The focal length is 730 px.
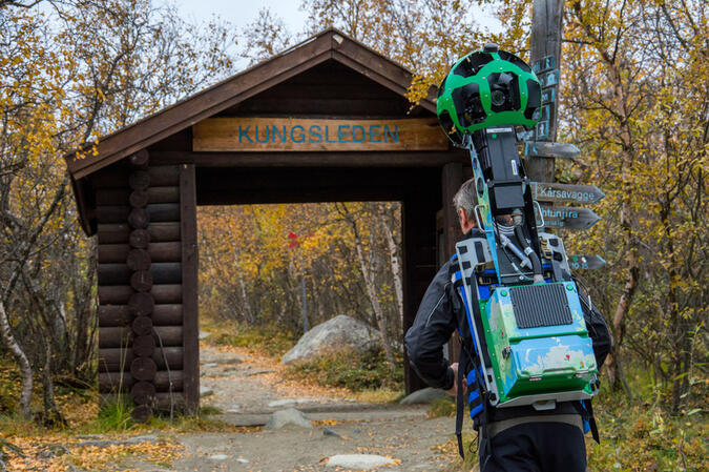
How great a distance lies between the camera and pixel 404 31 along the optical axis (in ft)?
56.4

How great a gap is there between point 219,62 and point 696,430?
1215 centimetres

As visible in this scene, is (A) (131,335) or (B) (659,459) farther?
(A) (131,335)

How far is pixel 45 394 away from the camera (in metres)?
8.64

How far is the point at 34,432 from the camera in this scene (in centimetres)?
812

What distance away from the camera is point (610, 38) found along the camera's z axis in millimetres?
7590

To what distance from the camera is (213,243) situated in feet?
88.3

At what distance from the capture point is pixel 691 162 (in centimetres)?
668

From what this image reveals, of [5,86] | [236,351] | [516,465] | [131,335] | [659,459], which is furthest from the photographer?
[236,351]

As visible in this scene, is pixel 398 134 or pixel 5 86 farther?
pixel 398 134

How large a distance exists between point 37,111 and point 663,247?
7.14m

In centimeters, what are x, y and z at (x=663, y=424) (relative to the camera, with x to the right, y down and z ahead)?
(230, 140, 545)

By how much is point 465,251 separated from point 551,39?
308 cm

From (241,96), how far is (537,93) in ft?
20.5

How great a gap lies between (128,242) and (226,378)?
9338 millimetres

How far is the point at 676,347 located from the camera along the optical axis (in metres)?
7.41

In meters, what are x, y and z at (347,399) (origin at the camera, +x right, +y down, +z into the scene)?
(-0.14, 3.16, 14.14)

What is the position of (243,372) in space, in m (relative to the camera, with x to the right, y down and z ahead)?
(-2.84, 3.48, 18.67)

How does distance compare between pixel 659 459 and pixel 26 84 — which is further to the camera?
pixel 26 84

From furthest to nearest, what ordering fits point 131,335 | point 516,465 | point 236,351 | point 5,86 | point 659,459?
point 236,351 → point 131,335 → point 5,86 → point 659,459 → point 516,465

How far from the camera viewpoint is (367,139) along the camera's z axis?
940 cm

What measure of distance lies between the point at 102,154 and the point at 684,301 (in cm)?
657

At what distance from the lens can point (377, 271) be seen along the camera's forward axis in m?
19.1
